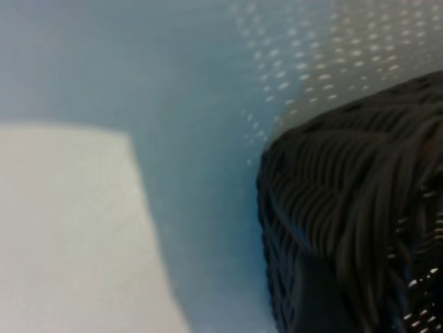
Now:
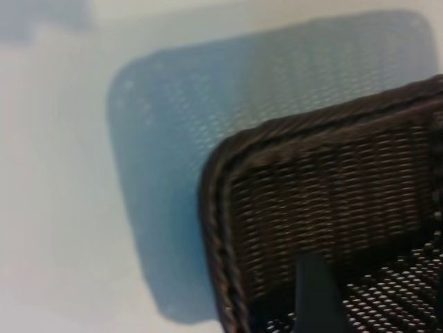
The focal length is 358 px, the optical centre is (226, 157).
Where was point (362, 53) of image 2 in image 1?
out of view
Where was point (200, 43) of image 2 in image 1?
out of view
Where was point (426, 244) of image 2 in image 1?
out of view
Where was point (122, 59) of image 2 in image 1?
out of view
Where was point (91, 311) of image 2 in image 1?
out of view
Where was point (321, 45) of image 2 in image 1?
out of view
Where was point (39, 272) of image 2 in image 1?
out of view
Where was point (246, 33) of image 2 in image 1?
out of view
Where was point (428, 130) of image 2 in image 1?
out of view
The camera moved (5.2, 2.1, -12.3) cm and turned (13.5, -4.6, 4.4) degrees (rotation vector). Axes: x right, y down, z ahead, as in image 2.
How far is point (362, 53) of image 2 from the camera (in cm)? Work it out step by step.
In image 1: out of view, so can't triangulate
Depth by eye: about 31.3 cm
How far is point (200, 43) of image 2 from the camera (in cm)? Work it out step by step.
In image 1: out of view, so can't triangulate
Depth by eye: about 25.2 cm
